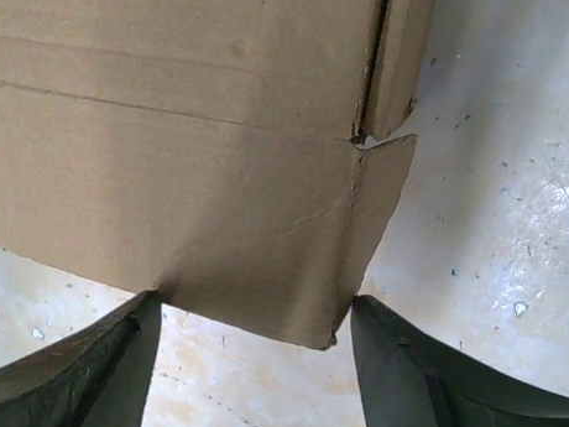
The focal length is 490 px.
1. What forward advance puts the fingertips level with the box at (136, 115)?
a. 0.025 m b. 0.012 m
a.
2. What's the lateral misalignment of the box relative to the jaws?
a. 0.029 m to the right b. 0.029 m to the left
b.
